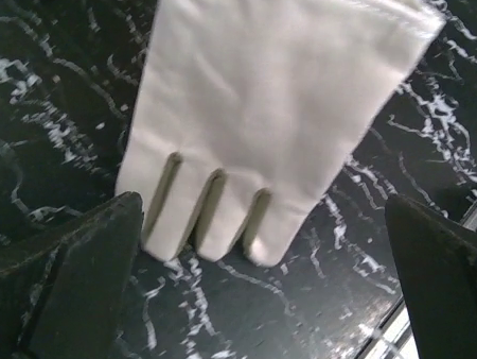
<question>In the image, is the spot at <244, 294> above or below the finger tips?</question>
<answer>Below.</answer>
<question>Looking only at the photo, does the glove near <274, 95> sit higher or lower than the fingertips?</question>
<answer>Higher.</answer>
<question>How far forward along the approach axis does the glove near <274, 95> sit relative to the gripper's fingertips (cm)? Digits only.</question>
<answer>7.6</answer>
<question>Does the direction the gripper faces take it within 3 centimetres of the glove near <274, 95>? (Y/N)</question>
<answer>Y.</answer>
